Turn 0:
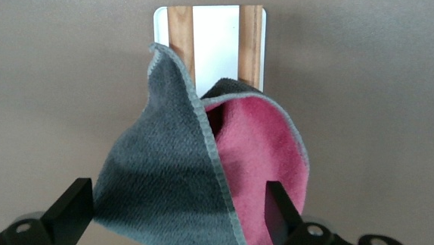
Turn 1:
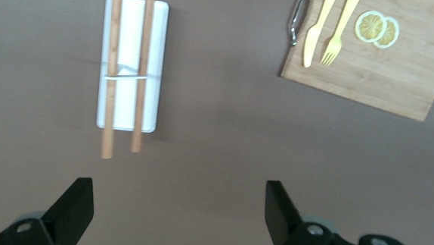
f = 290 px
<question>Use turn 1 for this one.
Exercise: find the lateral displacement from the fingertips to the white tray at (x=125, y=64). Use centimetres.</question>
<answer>Left by 11.1 cm</answer>
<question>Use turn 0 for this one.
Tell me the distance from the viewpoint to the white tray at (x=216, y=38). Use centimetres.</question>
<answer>About 27.5 cm</answer>
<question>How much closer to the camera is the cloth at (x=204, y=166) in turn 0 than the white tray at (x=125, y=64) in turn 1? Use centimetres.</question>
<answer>35.0 cm</answer>
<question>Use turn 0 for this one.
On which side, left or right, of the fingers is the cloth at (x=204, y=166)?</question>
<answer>Right</answer>
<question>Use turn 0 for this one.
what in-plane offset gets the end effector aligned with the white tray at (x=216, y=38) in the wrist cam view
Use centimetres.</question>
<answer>Right by 2.7 cm, up by 9.7 cm</answer>
